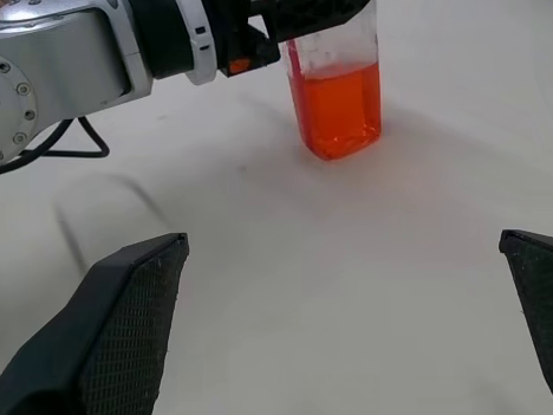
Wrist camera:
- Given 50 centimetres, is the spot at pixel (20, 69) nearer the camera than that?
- Yes.
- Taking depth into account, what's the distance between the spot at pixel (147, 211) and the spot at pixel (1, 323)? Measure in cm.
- 11 centimetres.
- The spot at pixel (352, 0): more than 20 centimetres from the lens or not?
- Yes.
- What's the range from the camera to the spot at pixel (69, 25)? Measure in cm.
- 23 centimetres.
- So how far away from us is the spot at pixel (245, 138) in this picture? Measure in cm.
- 39 centimetres.
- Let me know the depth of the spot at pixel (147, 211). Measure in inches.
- 13 inches.
